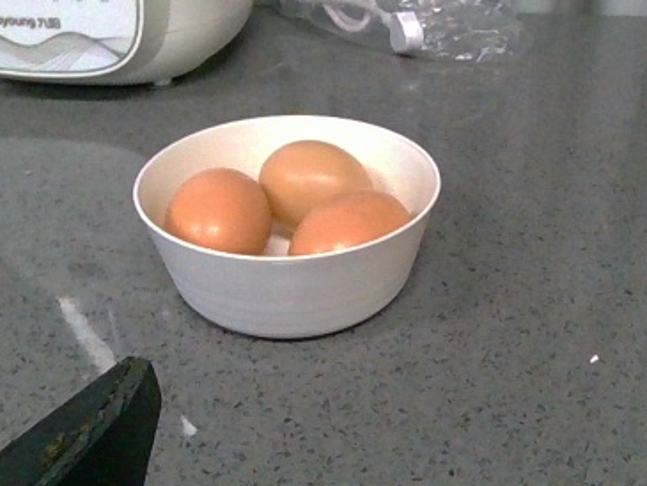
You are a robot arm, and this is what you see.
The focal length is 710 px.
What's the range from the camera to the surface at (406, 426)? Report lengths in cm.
23.1cm
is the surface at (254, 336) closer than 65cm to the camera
Yes
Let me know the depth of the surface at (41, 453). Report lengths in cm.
8.0cm
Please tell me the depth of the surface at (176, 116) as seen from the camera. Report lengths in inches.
18.1in
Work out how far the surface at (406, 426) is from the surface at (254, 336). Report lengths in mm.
71mm
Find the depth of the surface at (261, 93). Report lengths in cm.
49.3cm
